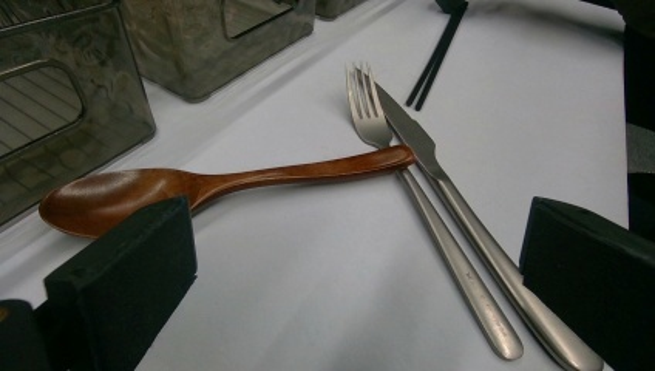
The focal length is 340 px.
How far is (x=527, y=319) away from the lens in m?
0.15

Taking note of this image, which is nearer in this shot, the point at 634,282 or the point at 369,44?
the point at 634,282

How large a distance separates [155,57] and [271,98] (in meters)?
0.08

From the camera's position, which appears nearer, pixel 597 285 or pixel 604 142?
pixel 597 285

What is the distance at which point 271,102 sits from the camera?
0.23 m

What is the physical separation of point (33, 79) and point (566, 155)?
14.16 inches

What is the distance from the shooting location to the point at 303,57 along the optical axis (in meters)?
0.28

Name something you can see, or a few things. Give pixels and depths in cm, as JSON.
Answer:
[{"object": "wooden spoon", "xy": [217, 186], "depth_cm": 16.9}, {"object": "fork", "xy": [417, 201], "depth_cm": 18.3}, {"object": "desk", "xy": [309, 294], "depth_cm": 14.9}]

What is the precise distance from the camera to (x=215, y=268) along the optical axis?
0.15m

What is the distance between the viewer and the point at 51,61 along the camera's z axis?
0.14 metres

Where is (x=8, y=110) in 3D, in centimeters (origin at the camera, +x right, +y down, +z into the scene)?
(-18.7, -4.4, 19.6)

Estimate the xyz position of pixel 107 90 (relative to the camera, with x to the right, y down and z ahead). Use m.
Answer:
(-0.108, -0.047, 0.163)

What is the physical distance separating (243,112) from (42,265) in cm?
13.5

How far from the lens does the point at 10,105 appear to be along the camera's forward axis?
0.650 ft

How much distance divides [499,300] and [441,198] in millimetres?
60

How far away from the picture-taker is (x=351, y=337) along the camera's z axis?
5.45 inches

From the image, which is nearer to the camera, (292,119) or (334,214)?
(334,214)

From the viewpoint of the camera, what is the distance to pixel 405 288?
0.508 ft
